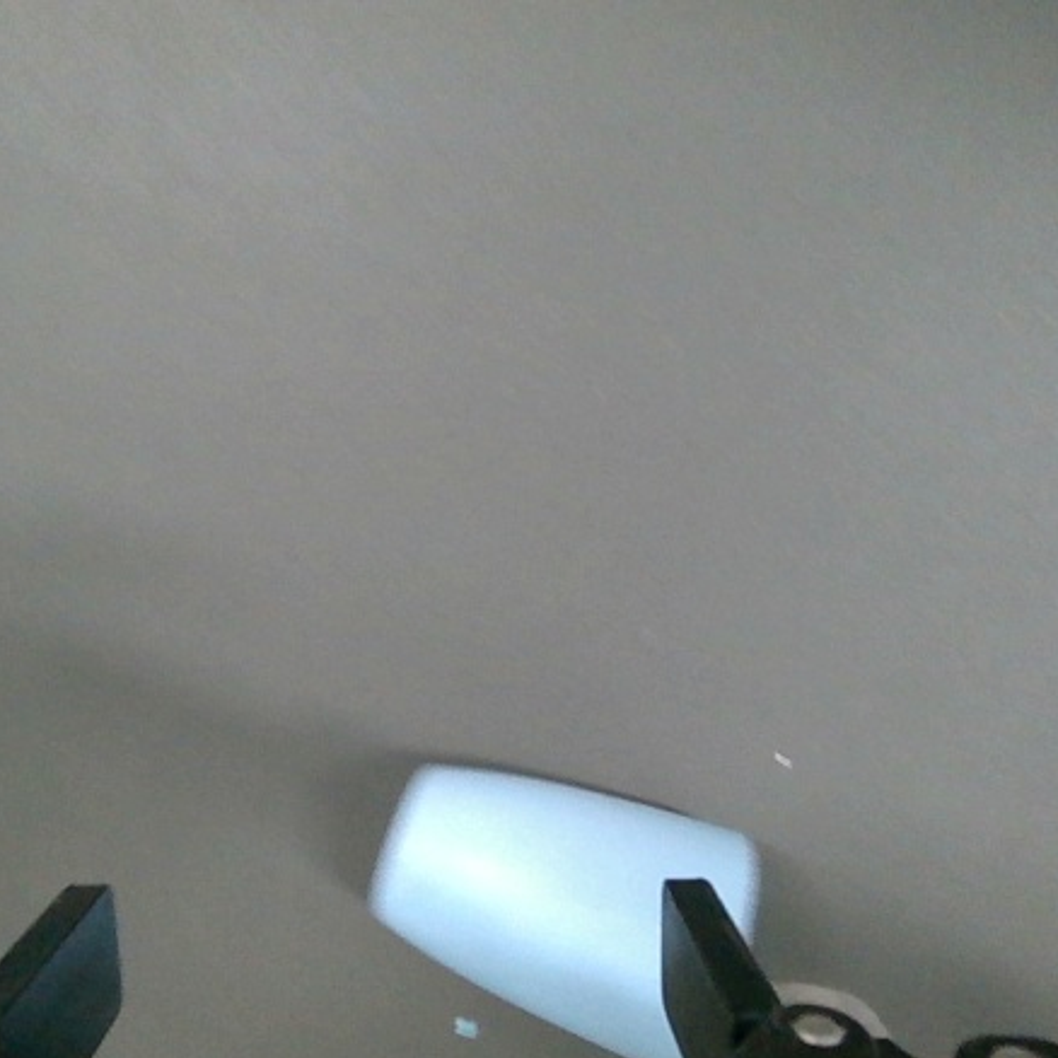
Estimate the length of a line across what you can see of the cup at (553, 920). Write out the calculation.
Real size ≈ 7.5 cm
Endpoints: (520, 1006), (605, 793)
Size in pixels = sqrt((605 - 520)^2 + (1006 - 793)^2) = 229 px
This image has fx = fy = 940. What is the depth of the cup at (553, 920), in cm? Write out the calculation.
Distance = focal length * real size / size in pixels = 940 * 7.5 / 229 = 30.8 cm
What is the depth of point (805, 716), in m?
0.32
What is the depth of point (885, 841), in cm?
31.9
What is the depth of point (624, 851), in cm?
30.7
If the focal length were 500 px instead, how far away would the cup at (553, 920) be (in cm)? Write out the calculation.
Distance = focal length * real size / size in pixels = 500 * 7.5 / 229 = 16.4 cm
